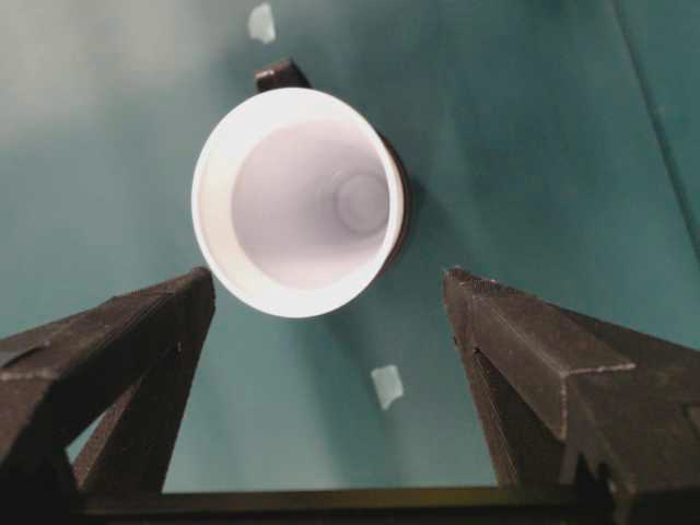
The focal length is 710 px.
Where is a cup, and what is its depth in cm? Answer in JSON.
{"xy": [300, 194], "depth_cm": 30.6}
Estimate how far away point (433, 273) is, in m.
0.332
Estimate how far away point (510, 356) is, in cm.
11.1
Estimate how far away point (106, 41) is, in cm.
35.0
